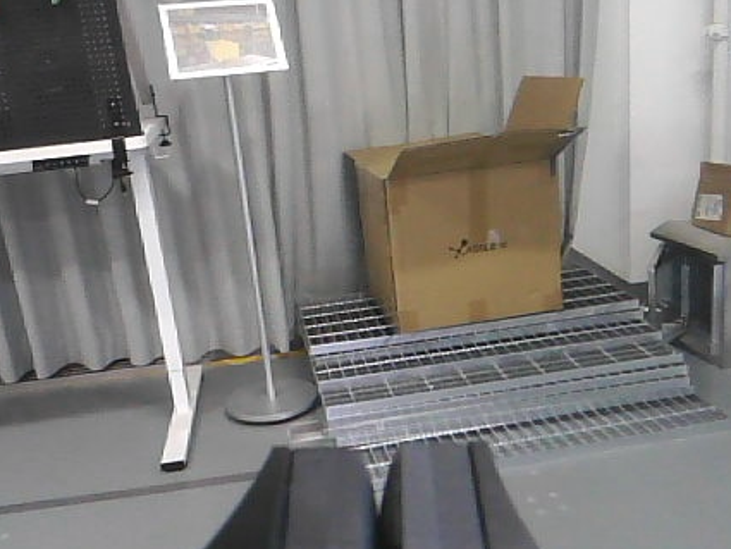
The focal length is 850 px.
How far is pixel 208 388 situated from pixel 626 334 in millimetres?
1284

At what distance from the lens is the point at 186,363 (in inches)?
112.16

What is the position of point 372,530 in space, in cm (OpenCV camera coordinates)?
(0.1, 3.0, 9.8)

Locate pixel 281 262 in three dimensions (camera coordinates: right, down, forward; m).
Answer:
(-0.281, -0.040, 2.842)

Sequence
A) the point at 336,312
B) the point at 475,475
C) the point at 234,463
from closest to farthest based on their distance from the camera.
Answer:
the point at 475,475 < the point at 234,463 < the point at 336,312

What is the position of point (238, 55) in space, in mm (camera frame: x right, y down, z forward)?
(-321, -553, 2168)

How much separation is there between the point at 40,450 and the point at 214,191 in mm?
938

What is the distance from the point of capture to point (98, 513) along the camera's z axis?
2.020 metres

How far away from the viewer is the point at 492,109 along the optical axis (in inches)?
112.69

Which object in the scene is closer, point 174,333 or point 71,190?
point 174,333

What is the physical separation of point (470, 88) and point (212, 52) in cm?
102.2

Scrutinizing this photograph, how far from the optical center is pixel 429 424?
2.178 metres

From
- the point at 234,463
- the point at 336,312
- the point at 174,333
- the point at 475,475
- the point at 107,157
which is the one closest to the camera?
the point at 475,475

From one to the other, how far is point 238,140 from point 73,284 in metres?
0.833

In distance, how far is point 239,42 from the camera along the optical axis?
2.179 metres

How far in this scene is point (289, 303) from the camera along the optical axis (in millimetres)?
2896

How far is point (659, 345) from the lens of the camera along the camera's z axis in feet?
7.704

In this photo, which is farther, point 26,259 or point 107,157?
point 26,259

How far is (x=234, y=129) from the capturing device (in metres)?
2.297

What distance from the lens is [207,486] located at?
2.092 meters

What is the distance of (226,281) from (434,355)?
0.834m

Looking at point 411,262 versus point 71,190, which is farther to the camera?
point 71,190

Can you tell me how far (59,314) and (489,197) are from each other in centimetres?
147.1
